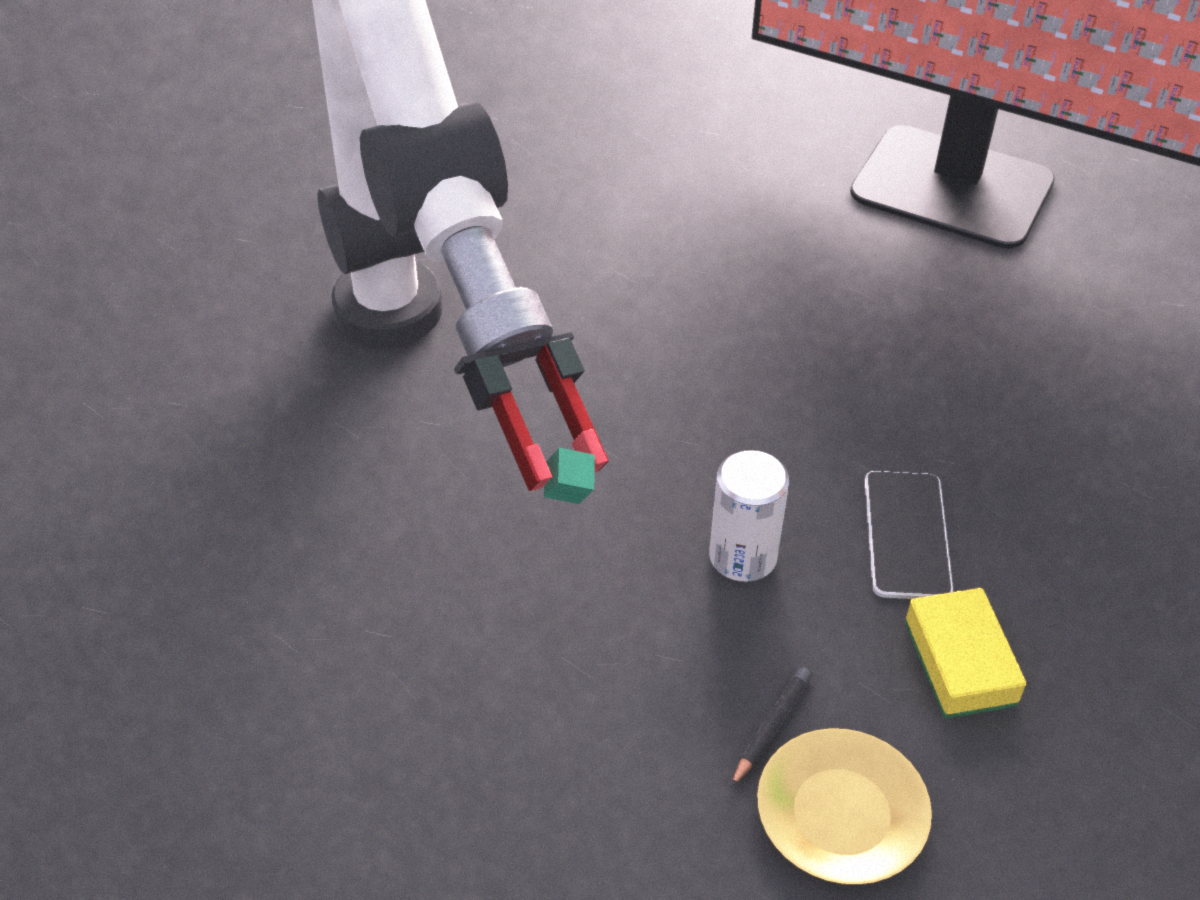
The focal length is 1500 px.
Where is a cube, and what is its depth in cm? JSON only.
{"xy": [570, 476], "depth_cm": 118.9}
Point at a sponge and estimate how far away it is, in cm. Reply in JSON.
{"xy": [964, 653], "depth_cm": 133.9}
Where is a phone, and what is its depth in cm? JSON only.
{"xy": [907, 535], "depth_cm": 146.6}
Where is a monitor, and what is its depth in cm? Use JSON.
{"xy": [1008, 67], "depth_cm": 169.9}
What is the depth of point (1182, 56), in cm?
159.6
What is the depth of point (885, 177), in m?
1.846
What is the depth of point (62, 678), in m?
1.356
